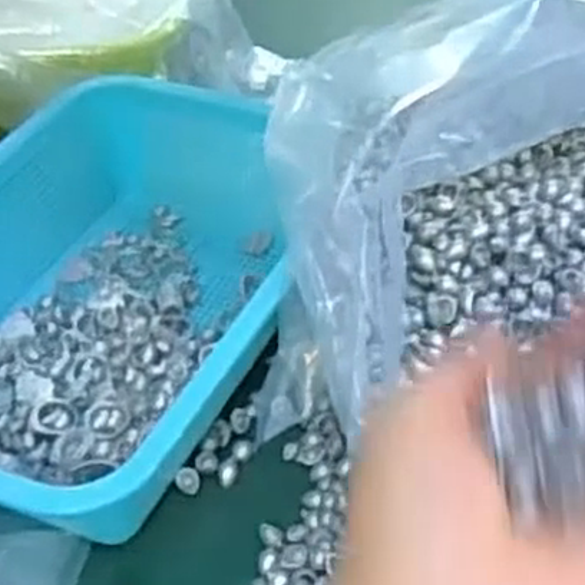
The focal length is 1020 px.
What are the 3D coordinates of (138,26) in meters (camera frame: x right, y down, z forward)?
(-0.088, -0.153, 0.606)

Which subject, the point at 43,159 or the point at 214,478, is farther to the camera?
the point at 43,159

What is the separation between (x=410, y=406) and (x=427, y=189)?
0.235 meters

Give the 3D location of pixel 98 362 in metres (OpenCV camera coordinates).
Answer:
(-0.098, 0.036, 0.531)

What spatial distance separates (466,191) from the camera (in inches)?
19.00

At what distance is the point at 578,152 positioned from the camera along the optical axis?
1.654 feet

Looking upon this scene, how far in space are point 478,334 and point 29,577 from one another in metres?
0.219

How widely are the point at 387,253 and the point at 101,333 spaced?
0.563 feet

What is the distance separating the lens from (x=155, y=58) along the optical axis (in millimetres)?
620

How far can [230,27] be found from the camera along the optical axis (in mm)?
671

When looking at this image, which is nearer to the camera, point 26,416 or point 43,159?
point 26,416

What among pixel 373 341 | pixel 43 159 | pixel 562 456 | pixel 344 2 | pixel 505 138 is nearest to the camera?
pixel 562 456

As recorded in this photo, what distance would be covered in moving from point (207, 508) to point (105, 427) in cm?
6.6

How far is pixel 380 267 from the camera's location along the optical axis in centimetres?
45.4

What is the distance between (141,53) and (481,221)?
0.256m

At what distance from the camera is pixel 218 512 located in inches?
18.61

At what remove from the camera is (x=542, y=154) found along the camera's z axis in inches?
19.83

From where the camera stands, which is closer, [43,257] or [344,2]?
[43,257]

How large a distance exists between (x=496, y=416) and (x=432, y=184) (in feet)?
0.728

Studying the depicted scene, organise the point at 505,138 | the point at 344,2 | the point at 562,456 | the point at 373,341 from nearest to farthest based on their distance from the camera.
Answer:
the point at 562,456 → the point at 373,341 → the point at 505,138 → the point at 344,2

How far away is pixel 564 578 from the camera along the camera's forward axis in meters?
0.233

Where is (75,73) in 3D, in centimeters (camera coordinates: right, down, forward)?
(-12.4, -12.6, 60.8)

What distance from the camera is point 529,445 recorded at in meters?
0.271
